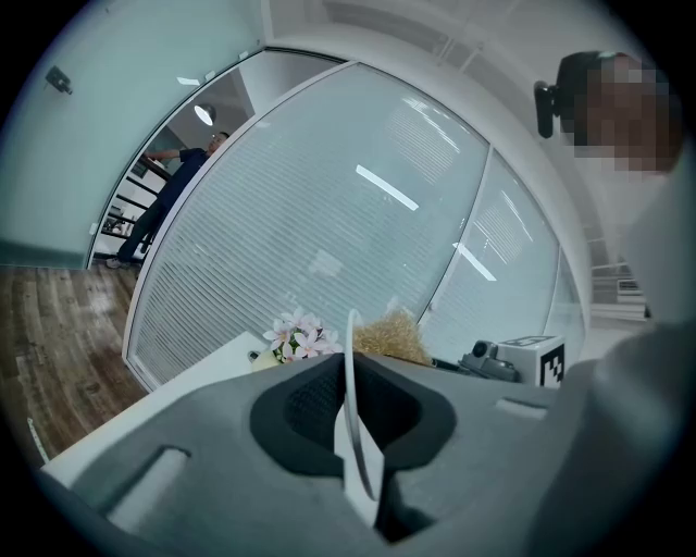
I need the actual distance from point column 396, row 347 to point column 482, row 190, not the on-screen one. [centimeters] around 102.8 centimeters
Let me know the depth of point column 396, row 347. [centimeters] around 12.4 centimeters
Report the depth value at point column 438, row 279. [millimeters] around 625 millimeters
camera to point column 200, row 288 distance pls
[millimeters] around 502 millimeters
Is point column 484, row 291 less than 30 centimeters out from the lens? no
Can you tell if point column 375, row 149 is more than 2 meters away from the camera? no
